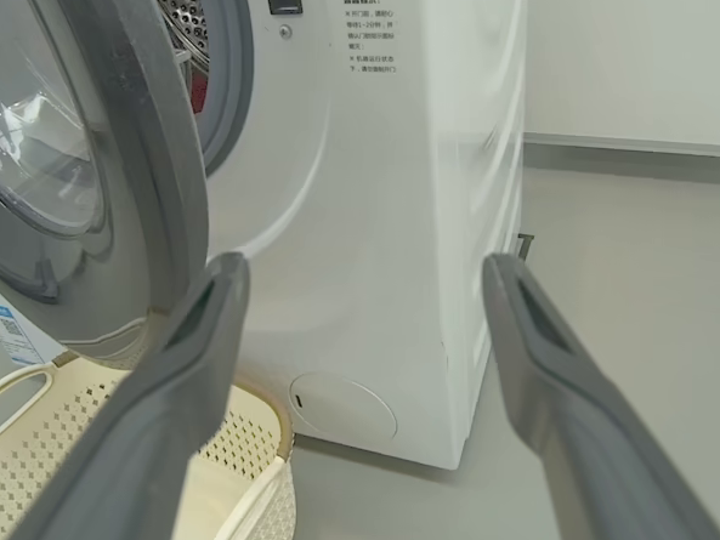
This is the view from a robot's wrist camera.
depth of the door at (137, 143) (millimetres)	255
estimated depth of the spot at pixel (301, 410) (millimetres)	598
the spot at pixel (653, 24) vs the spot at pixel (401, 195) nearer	spot at pixel (401, 195)
